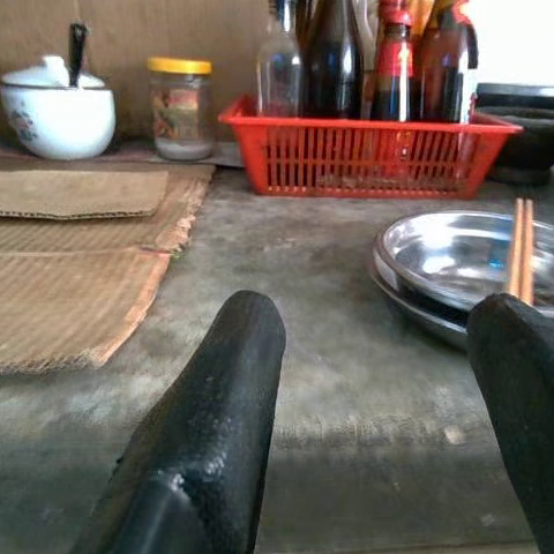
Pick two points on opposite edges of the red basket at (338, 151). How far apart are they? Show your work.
Physical size ≈ 26.8 cm
Edges: (240, 144), (491, 163)
Size in the image = √((491 − 240)² + (163 − 144)²) = 252 px
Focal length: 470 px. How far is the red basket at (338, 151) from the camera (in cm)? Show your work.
Depth = focal length × physical size / size in the image = 470 × 26.8 / 252 = 50.0 cm
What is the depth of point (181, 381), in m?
0.07
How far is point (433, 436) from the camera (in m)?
0.21
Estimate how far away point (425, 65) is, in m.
0.50
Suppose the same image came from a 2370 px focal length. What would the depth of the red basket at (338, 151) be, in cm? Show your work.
Depth = focal length × physical size / size in the image = 2370 × 26.8 / 252 = 252.0 cm
